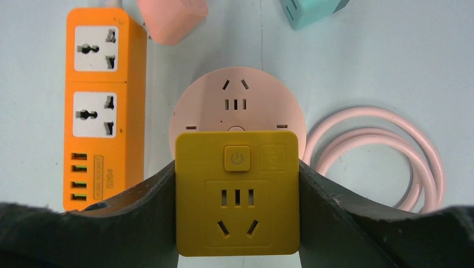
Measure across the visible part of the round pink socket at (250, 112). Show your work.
Actual span ≈ 9.2 cm
Endpoints: (173, 112), (302, 112)
Apparent span = 302 − 173 = 129 px
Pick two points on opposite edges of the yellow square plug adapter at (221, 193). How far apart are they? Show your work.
Actual span ≈ 5.6 cm
Endpoints: (176, 194), (298, 192)
Apparent span = √((298 − 176)² + (194 − 192)²) = 122 px
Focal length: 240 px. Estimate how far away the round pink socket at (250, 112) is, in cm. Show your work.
Distance from the camera = focal length × actual span / apparent span = 240 × 9.2 / 129 = 17.1 cm
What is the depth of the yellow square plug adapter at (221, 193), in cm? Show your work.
Distance from the camera = focal length × actual span / apparent span = 240 × 5.6 / 122 = 11.0 cm
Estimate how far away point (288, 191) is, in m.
0.11
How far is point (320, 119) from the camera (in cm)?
19.6
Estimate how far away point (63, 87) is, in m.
0.21
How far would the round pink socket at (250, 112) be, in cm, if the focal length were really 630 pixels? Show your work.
Distance from the camera = focal length × actual span / apparent span = 630 × 9.2 / 129 = 44.9 cm
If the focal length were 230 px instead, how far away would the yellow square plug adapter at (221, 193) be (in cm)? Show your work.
Distance from the camera = focal length × actual span / apparent span = 230 × 5.6 / 122 = 10.6 cm
